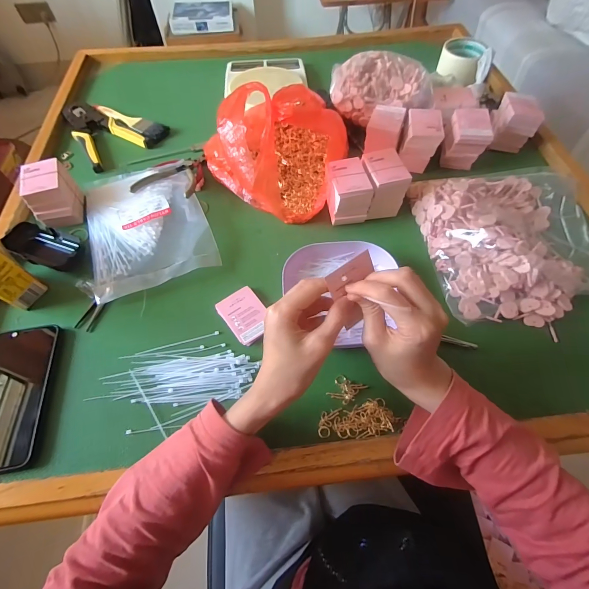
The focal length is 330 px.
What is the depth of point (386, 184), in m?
0.46
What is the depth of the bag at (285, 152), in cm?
46.0
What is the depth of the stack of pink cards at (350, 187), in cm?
47.3
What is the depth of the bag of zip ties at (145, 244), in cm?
48.2
